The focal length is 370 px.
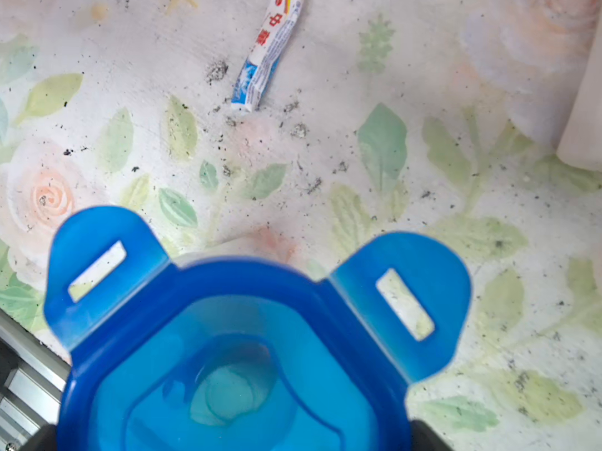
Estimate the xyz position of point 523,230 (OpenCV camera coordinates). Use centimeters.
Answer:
(13.4, 0.3, 26.4)

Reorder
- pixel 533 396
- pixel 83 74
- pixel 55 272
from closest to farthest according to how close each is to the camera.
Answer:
pixel 55 272, pixel 83 74, pixel 533 396

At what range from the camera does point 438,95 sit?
25.7 cm

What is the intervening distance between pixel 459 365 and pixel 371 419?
20.3cm

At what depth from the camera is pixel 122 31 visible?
0.821ft

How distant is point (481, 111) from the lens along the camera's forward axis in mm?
258

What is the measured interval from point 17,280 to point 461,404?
13.30 inches

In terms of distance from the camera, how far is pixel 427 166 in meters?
0.261

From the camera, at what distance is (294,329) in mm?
88

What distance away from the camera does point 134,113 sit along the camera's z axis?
10.02 inches

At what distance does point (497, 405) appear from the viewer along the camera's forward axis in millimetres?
273

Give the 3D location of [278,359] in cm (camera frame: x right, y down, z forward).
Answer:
(-0.6, 2.9, 8.8)

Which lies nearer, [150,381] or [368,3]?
[150,381]

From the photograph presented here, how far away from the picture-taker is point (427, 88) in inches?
10.11

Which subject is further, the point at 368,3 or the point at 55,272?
the point at 368,3

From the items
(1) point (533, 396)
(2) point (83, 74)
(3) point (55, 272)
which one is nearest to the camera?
(3) point (55, 272)

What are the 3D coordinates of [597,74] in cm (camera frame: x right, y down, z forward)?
(15.7, -7.7, 24.0)

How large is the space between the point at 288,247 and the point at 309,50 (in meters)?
0.124

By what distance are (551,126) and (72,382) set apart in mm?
284

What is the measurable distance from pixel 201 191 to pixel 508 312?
0.702 ft

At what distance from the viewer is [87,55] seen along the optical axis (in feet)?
0.824

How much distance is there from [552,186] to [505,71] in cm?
7.2
